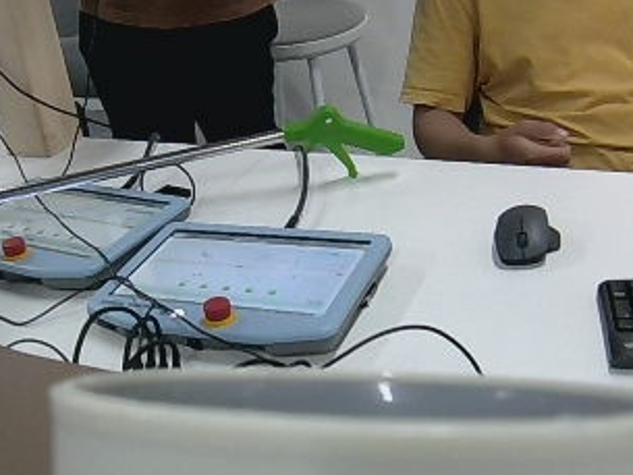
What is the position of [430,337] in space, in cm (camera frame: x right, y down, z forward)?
(11.5, 10.1, 97.5)

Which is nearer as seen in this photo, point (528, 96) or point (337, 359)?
point (337, 359)

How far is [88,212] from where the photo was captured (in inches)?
50.21

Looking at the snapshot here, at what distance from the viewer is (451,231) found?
46.36 inches

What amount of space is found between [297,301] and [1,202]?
54.9 centimetres

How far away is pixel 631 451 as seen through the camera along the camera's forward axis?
0.580 ft

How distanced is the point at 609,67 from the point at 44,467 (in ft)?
3.76

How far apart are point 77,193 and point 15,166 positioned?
273mm

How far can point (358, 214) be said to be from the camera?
4.090 ft

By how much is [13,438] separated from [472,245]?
1.984 feet

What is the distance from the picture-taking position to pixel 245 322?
38.67 inches

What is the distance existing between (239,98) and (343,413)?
1.71 m

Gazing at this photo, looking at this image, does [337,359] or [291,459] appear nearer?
[291,459]

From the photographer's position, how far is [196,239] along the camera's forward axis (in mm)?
1167

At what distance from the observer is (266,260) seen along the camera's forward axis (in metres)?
1.10

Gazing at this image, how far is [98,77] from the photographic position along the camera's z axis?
1.95m

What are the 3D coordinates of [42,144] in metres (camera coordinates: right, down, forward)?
(-0.451, -0.154, 1.567)

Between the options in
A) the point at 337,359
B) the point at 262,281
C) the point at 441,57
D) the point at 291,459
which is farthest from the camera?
the point at 441,57

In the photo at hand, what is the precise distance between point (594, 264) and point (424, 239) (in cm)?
20.0

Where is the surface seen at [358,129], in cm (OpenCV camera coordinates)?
(5.5, -14.3, 129.4)

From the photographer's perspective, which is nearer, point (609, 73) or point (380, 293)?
point (380, 293)

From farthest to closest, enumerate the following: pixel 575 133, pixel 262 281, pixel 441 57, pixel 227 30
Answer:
pixel 227 30 > pixel 441 57 > pixel 575 133 > pixel 262 281

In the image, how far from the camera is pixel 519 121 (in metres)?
1.57
